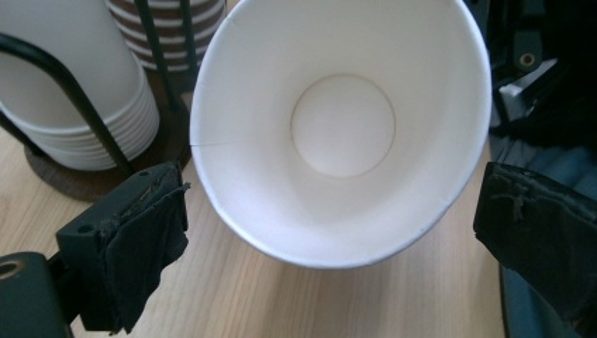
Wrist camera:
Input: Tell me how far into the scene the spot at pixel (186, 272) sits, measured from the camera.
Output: About 194 mm.
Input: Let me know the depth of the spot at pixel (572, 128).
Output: About 291 mm.
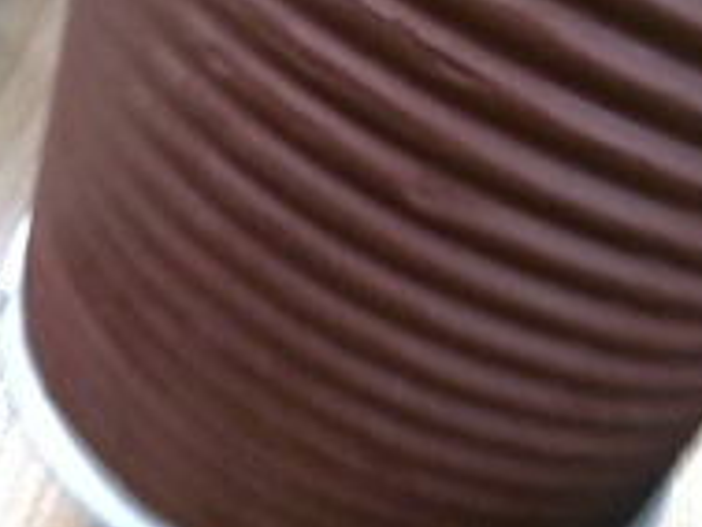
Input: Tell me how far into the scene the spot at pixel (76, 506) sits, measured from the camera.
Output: About 167 mm.
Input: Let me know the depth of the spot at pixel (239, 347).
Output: About 61 mm.
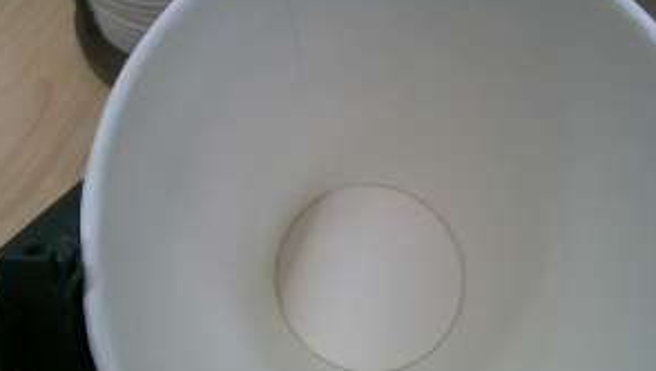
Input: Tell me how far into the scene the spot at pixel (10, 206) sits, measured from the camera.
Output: About 210 mm.
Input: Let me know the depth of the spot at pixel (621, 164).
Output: About 80 mm.
